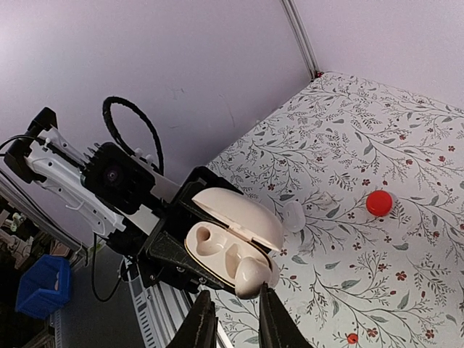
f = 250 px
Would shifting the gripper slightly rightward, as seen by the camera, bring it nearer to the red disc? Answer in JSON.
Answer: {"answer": "yes"}
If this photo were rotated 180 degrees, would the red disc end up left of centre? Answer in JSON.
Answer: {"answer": "yes"}
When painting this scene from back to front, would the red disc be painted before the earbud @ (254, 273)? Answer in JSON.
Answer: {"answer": "yes"}
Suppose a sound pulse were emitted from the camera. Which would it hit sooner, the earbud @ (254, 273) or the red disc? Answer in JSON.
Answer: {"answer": "the earbud"}
